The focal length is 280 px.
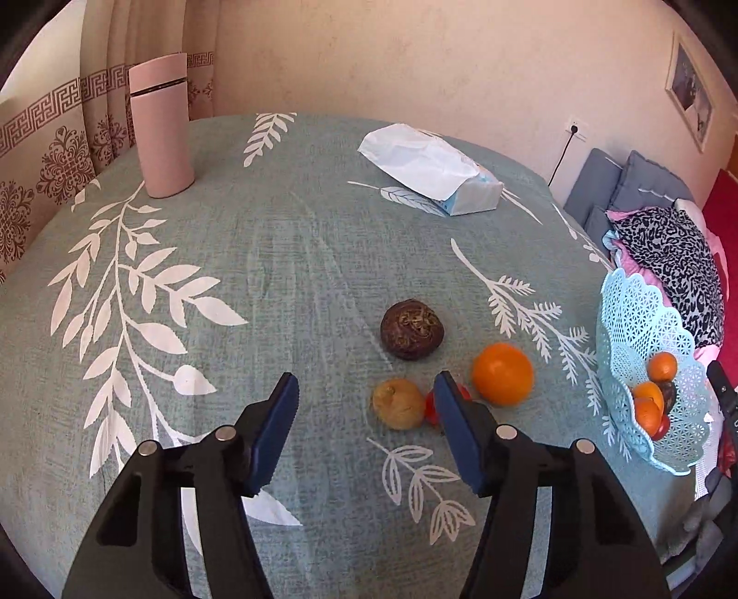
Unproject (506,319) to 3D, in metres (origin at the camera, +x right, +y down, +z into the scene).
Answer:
(0.114, 0.012, 0.211)

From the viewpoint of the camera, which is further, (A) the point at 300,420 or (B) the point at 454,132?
(B) the point at 454,132

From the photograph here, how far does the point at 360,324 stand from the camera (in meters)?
0.185

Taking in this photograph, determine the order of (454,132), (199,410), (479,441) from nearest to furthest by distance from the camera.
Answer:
(479,441), (199,410), (454,132)

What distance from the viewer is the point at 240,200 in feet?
0.812

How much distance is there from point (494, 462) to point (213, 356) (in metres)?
0.153

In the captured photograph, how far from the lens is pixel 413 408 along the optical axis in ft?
0.435

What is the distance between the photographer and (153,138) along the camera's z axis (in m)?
0.191

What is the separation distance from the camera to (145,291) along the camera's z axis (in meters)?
0.165

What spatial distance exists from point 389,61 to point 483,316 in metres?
0.984

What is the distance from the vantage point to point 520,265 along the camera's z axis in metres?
0.264

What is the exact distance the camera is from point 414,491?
124 millimetres

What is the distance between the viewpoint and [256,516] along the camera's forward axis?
0.332ft

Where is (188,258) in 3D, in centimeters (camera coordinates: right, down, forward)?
(-14.0, -3.6, 19.2)

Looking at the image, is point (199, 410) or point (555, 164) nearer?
point (199, 410)

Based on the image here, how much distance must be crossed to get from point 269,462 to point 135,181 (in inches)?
15.25

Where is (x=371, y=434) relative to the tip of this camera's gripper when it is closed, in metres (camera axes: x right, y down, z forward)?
(0.003, 0.035, 0.011)

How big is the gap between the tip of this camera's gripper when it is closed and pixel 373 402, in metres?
0.021

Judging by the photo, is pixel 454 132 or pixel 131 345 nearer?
pixel 131 345

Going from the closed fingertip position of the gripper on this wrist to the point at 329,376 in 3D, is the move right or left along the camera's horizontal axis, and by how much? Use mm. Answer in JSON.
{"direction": "left", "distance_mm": 21}

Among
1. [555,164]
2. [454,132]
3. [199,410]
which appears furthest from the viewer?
[555,164]

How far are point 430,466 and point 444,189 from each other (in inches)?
9.54

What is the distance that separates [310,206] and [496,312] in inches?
7.55

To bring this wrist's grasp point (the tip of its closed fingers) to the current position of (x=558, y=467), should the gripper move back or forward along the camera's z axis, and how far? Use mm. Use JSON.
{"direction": "back", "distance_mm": 72}

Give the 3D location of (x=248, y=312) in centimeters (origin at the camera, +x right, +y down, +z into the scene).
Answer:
(-7.7, 0.5, 17.5)

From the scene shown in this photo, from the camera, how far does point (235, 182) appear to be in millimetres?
269

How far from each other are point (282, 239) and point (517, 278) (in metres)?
0.219
